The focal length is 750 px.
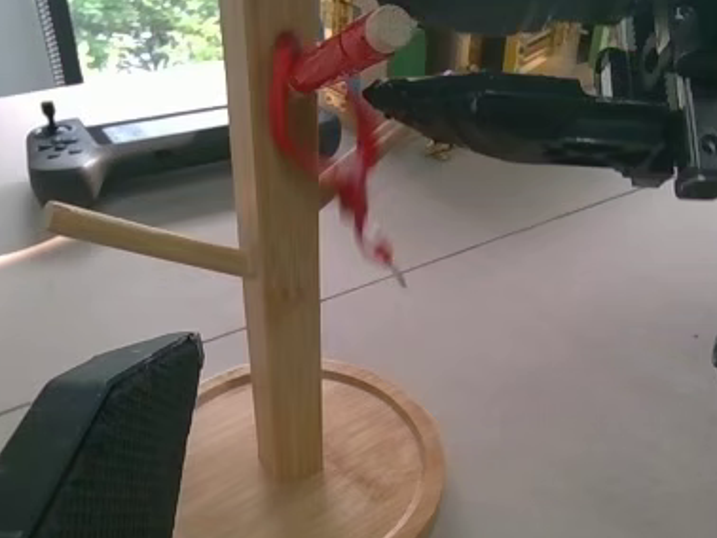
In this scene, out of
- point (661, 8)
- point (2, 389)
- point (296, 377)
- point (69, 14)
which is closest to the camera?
point (661, 8)

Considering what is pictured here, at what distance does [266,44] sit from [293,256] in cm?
7.0

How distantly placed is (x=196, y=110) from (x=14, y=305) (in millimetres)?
230

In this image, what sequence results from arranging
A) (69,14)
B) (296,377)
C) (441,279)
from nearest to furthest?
(296,377) < (441,279) < (69,14)

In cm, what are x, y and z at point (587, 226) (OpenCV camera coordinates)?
(15.2, -2.8, 49.3)

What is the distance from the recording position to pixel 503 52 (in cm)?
59.1

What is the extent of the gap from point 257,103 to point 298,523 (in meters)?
0.144

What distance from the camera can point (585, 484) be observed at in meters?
0.297

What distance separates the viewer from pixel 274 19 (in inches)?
8.08

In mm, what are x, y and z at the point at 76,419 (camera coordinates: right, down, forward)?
(-26, 14, 71)

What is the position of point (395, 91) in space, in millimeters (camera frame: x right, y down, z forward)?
(11, -51, 221)

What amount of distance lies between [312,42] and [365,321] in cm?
20.4

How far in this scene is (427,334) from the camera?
0.387 meters

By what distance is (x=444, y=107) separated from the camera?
0.214m

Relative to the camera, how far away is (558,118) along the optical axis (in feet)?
0.672

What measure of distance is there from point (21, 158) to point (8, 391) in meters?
0.266

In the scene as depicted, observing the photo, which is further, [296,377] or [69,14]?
[69,14]

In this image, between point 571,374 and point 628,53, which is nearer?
point 628,53

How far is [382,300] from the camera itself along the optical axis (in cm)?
41.1

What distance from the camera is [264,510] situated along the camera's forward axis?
0.870ft

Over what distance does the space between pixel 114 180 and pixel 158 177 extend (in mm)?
33

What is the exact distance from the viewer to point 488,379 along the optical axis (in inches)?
14.04

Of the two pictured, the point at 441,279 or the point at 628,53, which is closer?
the point at 628,53
